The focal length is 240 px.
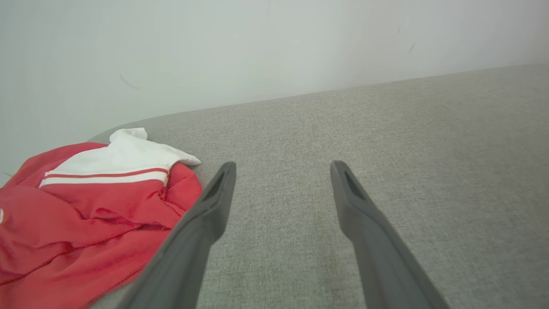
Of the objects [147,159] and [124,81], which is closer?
[147,159]

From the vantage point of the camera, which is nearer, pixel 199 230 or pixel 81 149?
pixel 199 230

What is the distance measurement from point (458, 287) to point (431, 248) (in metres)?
0.02

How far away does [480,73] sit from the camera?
309 mm

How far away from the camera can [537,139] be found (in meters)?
0.19

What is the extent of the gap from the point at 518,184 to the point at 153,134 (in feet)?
1.23

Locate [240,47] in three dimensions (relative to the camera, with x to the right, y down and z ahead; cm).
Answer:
(-6.3, -20.2, 45.3)

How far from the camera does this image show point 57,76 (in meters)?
0.47

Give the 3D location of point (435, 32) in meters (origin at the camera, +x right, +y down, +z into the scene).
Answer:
(0.309, -0.235, 0.440)

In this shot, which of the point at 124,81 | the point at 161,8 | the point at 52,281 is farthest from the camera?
the point at 124,81

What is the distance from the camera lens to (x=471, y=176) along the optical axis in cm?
16.8

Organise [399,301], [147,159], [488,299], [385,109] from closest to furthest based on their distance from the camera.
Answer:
[399,301] < [488,299] < [147,159] < [385,109]

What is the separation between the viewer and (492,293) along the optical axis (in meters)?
0.11

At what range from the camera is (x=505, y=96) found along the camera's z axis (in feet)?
0.82

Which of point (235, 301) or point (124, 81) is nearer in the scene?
point (235, 301)

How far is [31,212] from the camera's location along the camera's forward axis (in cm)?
18.1

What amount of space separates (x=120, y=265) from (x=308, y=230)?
127mm

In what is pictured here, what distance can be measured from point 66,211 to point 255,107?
0.23 metres

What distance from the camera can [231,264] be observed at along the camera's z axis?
0.492 ft

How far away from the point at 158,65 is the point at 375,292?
52.2 centimetres

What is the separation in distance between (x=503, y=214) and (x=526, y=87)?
0.22m

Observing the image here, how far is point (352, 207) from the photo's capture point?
80mm

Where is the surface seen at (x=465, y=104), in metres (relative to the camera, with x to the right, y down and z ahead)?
(0.209, -0.055, 0.248)
